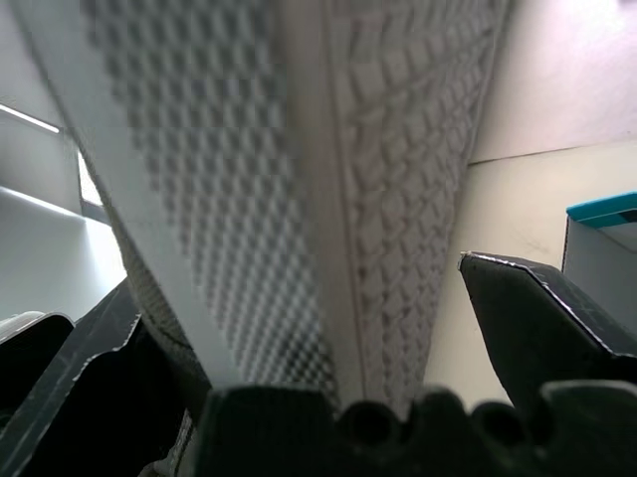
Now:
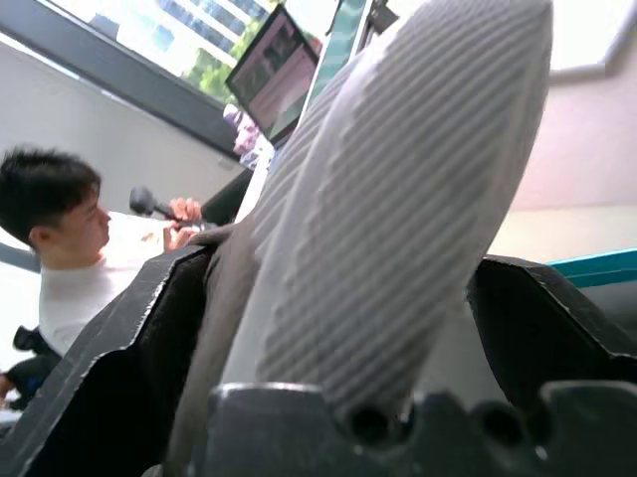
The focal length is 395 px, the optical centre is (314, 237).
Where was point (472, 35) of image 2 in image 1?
out of view
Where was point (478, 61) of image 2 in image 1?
out of view
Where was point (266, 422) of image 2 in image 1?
on the gripper
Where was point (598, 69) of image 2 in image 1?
out of view
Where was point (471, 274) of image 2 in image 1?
on the gripper
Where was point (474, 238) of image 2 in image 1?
moved
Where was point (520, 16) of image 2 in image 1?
out of view
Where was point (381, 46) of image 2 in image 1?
out of view
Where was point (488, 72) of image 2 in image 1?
out of view
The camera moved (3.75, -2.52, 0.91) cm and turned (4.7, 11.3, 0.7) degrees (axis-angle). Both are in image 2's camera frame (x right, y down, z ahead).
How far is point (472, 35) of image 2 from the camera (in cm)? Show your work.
Same point in image 1: out of view, so can't triangulate
Depth ≈ 6.1 cm
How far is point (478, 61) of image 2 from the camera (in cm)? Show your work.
Same point in image 1: out of view, so can't triangulate
Depth ≈ 6.0 cm
